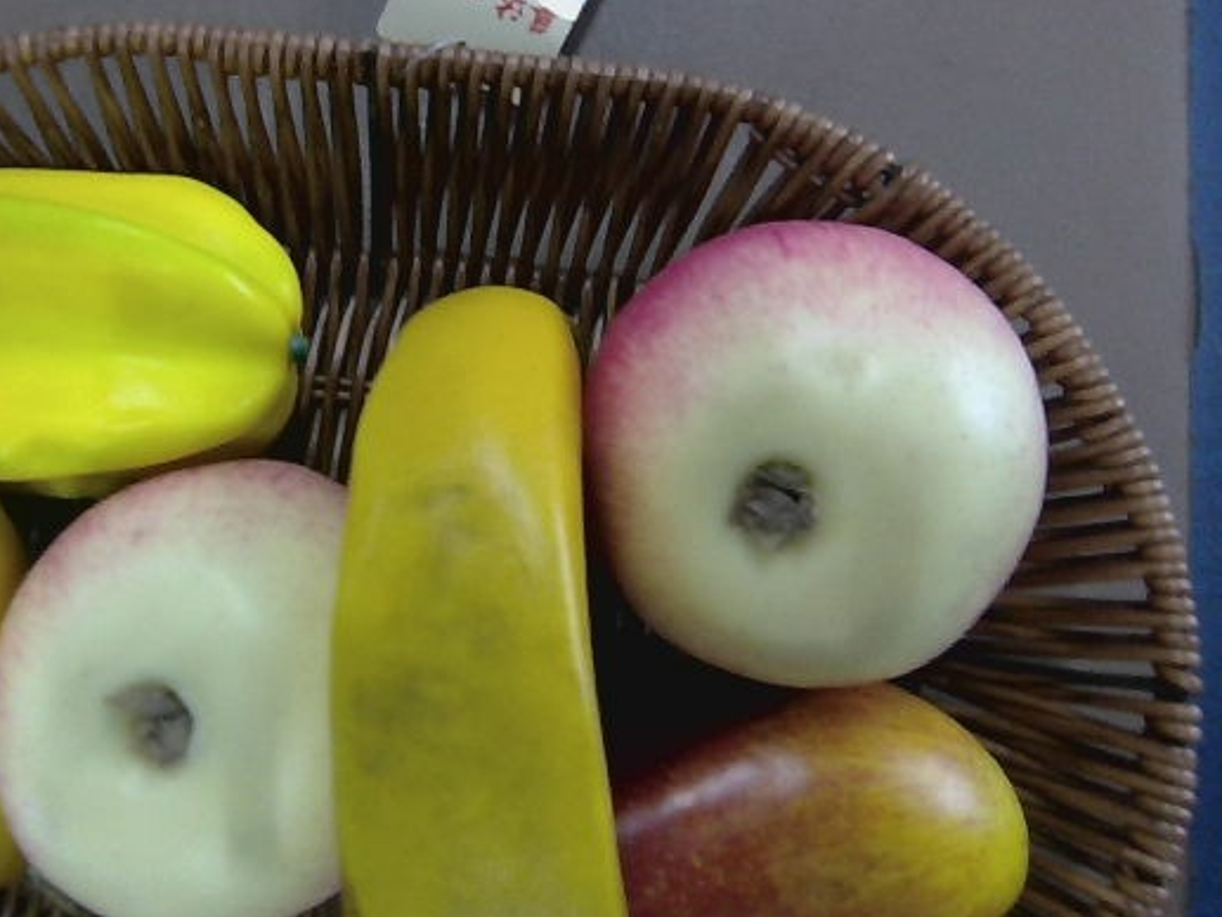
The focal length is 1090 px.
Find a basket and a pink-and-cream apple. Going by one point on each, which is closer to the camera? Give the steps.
Basket: pixel (414, 176), depth ≈ 23.7 cm
Pink-and-cream apple: pixel (821, 436), depth ≈ 16.7 cm
Compare the depths: 16.7 < 23.7
Closer to the camera: pink-and-cream apple
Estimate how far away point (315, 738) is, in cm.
16.8
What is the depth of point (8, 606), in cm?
19.8
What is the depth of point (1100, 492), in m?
0.211
